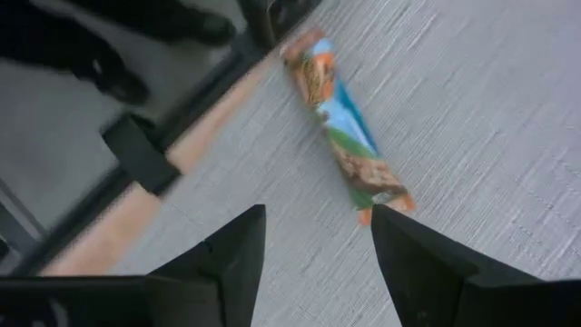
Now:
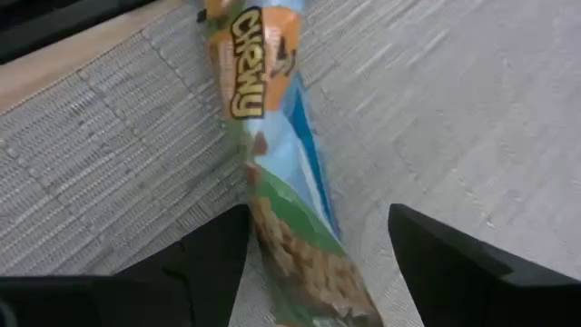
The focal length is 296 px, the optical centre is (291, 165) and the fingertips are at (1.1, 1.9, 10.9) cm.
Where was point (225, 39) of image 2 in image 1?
[299, 73]
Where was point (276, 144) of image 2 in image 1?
[332, 114]
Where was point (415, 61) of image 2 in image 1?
[413, 44]
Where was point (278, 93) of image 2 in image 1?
[329, 90]
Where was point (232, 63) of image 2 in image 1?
[304, 82]
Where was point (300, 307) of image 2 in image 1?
[363, 192]
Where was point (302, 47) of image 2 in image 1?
[339, 62]
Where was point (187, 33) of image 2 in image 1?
[279, 74]
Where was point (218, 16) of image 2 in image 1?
[293, 62]
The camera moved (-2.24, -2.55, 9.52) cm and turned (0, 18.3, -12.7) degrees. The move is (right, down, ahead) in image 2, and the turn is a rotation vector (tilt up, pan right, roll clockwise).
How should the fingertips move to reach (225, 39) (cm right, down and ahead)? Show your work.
Match in image 1: (299, 73)
Lens distortion: small
With the camera's turn undone = (299, 73) rotated by (0, -18.3, 12.7) degrees = (224, 63)
Shift in y = 63 - 39 = 24 px
Pixels from centre = 63 - 165 = -102 px
Depth = (focal length * move down - pixels from centre * move ahead) / shift = (296 * (-2.55) - (-102) * 9.52) / 24 = (-754.8 - (-971.04)) / 24 = 216.24 / 24 = 9.0 cm
Right of the camera = (x - centre x) * depth / focal length = (225 - 291) * 9.0 / 296 = -2.0 cm
Down from the camera = (y - centre y) * depth / focal length = (39 - 165) * 9.0 / 296 = -3.8 cm
From the fingertips = (right, down, depth) - fingertips = (-2.0, -3.8, 9.0) - (1.1, 1.9, 10.9) = (-3.1, -5.7, -1.9) cm
Between the fingers? no
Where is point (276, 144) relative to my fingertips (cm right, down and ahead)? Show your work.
Match in image 1: (332, 114)
Lens distortion: small
With the camera's turn undone = (332, 114) rotated by (0, -18.3, 12.7) degrees = (248, 114)
Shift in y = 114 - 144 = -30 px
Pixels from centre = 114 - 165 = -51 px
Depth = (focal length * move down - pixels from centre * move ahead) / shift = (296 * (-2.55) - (-51) * 9.52) / (-30) = (-754.8 - (-485.52)) / (-30) = -269.28 / (-30) = 9.0 cm
Right of the camera = (x - centre x) * depth / focal length = (276 - 291) * 9.0 / 296 = -0.5 cm
Down from the camera = (y - centre y) * depth / focal length = (144 - 165) * 9.0 / 296 = -0.6 cm
From the fingertips = (right, down, depth) - fingertips = (-0.5, -0.6, 9.0) - (1.1, 1.9, 10.9) = (-1.6, -2.5, -1.9) cm
Between the fingers? no
